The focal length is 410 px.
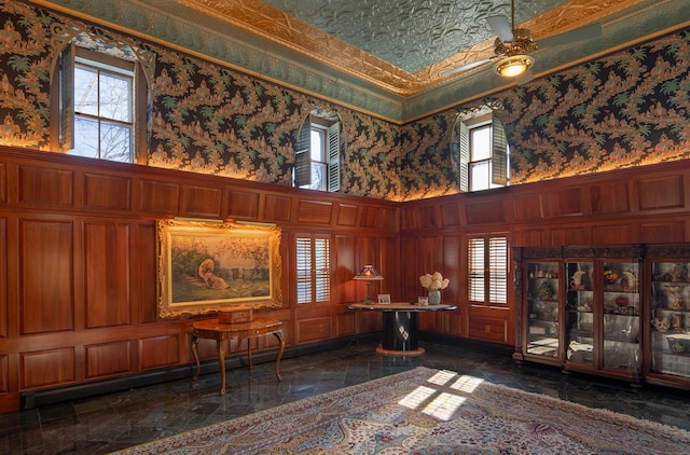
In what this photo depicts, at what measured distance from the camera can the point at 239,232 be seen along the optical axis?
5.96 metres

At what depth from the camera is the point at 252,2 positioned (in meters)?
5.23

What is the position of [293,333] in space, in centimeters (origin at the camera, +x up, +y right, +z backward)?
(-169, -82, -658)

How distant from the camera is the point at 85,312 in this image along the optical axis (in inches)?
187

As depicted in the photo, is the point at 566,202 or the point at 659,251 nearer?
the point at 659,251

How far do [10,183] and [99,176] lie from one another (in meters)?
0.83

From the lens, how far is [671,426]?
385 cm

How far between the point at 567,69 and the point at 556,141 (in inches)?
41.9

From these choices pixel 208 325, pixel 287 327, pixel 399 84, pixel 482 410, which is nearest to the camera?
pixel 482 410

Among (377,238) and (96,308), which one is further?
(377,238)

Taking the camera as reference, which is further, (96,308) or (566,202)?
(566,202)

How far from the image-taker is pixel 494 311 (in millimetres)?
6797

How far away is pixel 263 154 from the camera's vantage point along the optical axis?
6430 millimetres

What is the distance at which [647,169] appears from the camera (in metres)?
5.14

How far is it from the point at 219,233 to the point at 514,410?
13.8ft

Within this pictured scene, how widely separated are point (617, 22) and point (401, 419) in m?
5.78

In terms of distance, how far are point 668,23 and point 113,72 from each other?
23.4 feet

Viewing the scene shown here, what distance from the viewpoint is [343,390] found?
4.83 metres

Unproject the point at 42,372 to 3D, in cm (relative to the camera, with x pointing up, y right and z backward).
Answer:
(-157, -327, -448)

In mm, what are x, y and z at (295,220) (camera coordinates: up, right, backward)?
(113, -792, -6672)

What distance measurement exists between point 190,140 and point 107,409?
340cm

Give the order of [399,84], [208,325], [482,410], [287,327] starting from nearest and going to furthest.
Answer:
1. [482,410]
2. [208,325]
3. [287,327]
4. [399,84]

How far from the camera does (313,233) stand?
693cm
